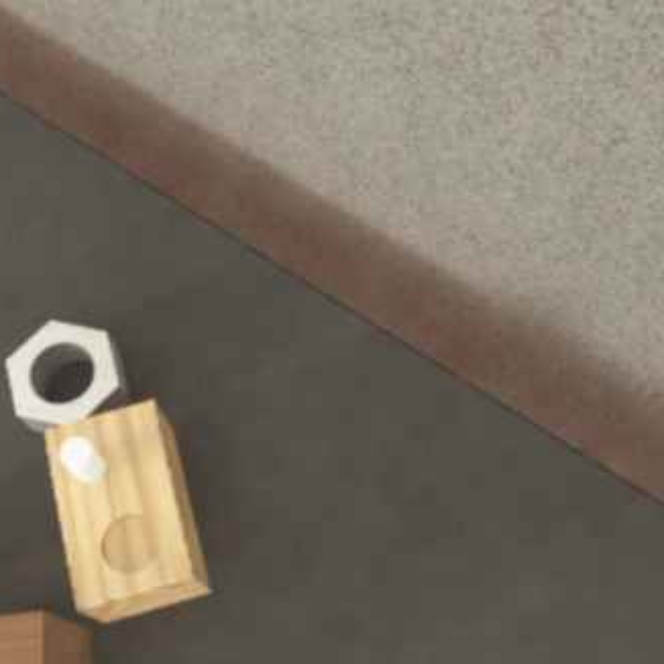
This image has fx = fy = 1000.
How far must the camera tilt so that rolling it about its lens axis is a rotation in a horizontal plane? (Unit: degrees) 22°
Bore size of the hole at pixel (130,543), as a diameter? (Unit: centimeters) 2 cm
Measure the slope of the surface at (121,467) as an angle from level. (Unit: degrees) 0°
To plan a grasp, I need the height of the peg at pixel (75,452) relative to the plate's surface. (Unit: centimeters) 2 cm
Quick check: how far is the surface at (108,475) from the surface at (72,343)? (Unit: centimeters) 6 cm
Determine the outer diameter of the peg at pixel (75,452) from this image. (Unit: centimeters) 1 cm
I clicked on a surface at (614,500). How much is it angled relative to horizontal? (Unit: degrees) 0°
